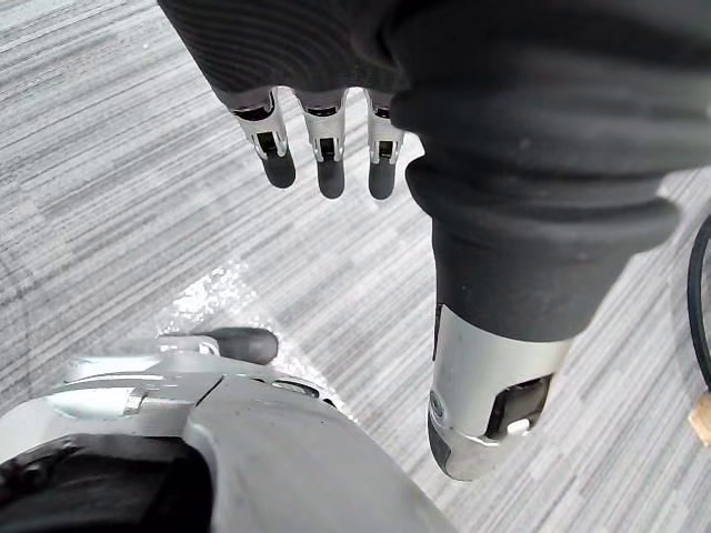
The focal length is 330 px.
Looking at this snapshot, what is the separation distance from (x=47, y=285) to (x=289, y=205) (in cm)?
36.3

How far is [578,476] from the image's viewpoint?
715mm

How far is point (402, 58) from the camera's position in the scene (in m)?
0.060

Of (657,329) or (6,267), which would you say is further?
(657,329)

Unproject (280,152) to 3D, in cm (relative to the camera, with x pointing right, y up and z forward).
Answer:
(-4.0, 5.9, 15.9)

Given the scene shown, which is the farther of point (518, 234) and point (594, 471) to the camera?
point (594, 471)

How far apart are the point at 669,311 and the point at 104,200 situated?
125.3 cm

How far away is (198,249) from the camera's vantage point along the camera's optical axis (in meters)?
0.533

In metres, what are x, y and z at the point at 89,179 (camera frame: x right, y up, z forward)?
(-0.413, 0.146, 0.505)

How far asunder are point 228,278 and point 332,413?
1.412 feet

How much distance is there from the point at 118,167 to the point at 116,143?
0.037 meters

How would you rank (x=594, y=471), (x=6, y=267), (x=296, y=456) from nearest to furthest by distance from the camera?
(x=296, y=456) < (x=6, y=267) < (x=594, y=471)

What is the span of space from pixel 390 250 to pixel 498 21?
1.924ft

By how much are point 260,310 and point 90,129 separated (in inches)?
14.82

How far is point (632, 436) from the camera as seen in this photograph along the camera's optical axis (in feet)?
2.556

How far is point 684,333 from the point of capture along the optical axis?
0.877 m

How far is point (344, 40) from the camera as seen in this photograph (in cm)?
7.0

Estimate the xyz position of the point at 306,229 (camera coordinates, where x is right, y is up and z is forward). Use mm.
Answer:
(-102, 83, 588)

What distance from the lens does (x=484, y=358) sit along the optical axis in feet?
0.263

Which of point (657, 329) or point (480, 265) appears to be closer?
point (480, 265)

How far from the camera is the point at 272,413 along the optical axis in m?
0.157

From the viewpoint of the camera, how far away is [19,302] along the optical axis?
1.511ft

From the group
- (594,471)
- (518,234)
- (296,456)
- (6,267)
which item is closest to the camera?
(518,234)
